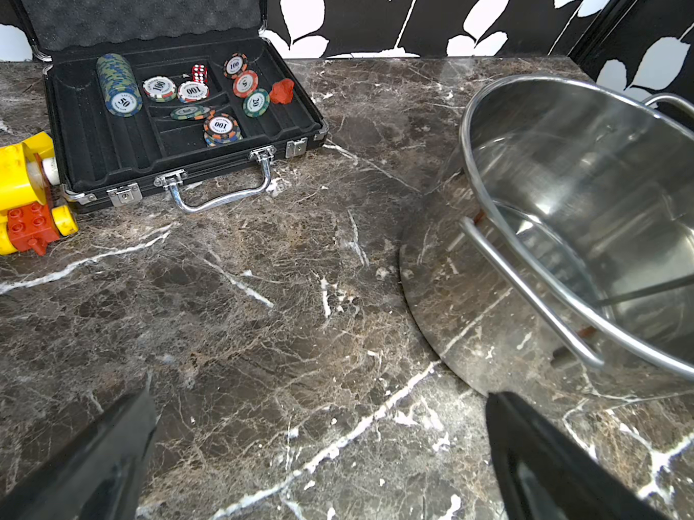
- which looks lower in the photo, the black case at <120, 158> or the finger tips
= The finger tips.
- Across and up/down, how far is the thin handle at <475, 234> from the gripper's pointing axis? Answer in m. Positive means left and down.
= (-0.101, +0.024)
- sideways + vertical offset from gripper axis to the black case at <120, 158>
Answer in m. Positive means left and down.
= (+0.216, +0.033)
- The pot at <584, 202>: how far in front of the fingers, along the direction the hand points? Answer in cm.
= 29.3
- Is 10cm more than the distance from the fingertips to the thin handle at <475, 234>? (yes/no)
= No.
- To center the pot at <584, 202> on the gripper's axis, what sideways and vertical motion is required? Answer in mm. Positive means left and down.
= (-305, +81)
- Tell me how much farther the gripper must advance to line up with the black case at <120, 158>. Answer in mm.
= 299
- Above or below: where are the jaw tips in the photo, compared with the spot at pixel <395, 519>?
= Above.
